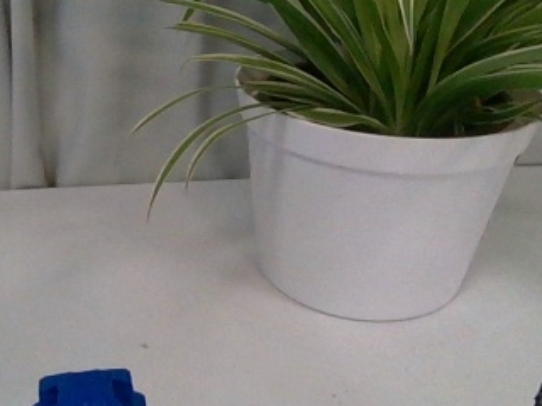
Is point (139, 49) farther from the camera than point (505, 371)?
Yes.

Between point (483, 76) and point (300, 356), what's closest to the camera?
Looks like point (483, 76).

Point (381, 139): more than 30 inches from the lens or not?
No.

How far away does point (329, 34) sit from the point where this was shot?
It's 15.6 inches away.

